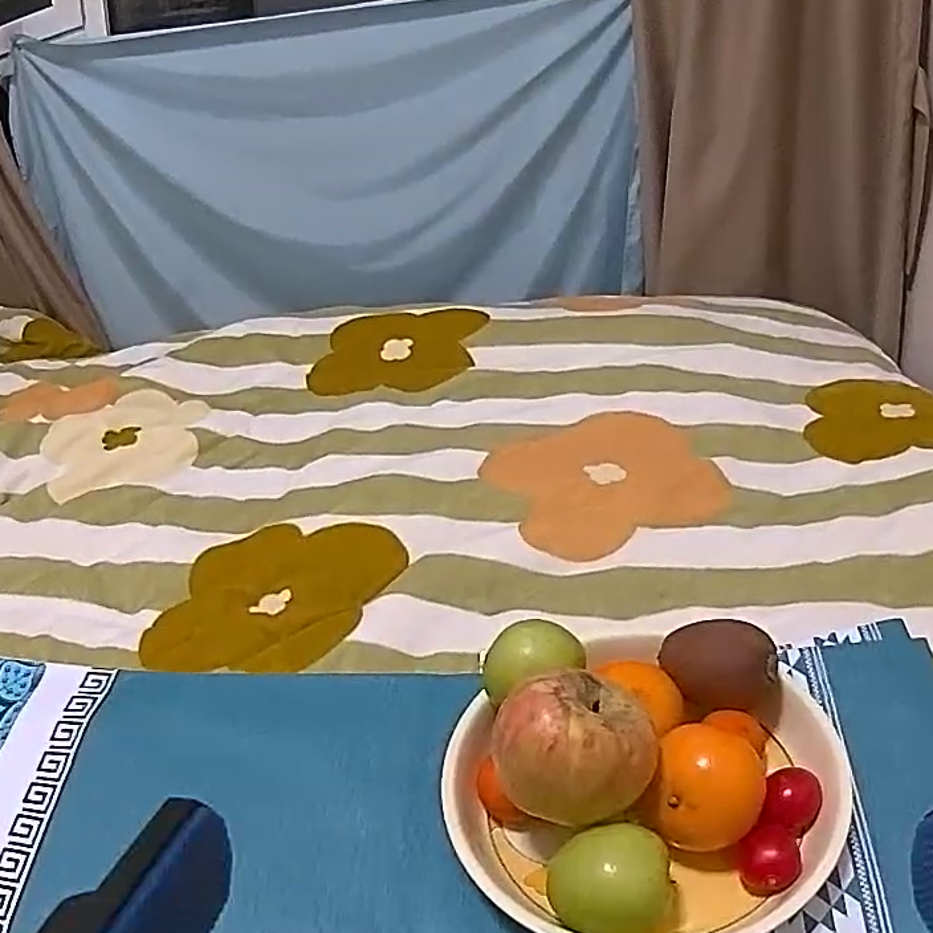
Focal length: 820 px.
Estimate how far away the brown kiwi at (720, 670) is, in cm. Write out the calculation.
True size ≈ 6.1 cm
Opposite edges: (661, 670), (778, 670)
Apparent size = 778 - 661 = 117 px
Distance = focal length · true size / apparent size = 820 · 6.1 / 117 = 42.8 cm
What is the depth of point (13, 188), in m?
1.253
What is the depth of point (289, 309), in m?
1.586
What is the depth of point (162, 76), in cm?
122.8
